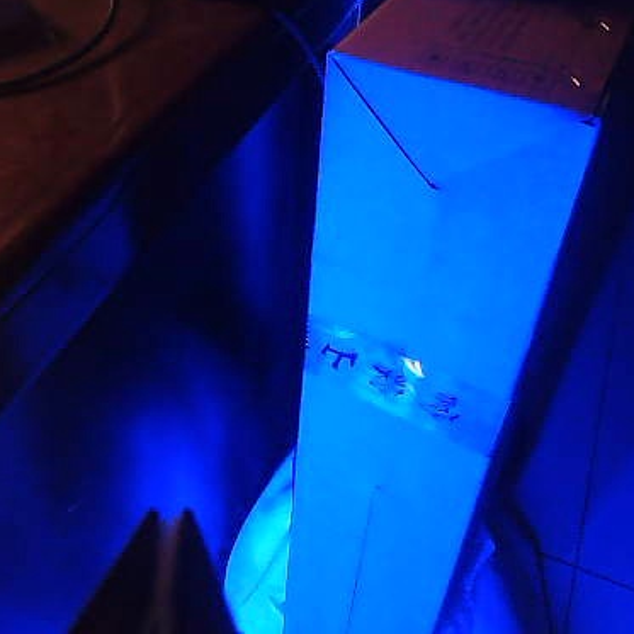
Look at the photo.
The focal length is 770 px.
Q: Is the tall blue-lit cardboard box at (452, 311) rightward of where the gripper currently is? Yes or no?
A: yes
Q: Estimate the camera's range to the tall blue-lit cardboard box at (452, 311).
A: 38.0 centimetres
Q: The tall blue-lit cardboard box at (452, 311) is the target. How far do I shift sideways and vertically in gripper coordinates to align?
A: right by 10.8 centimetres and down by 15.4 centimetres
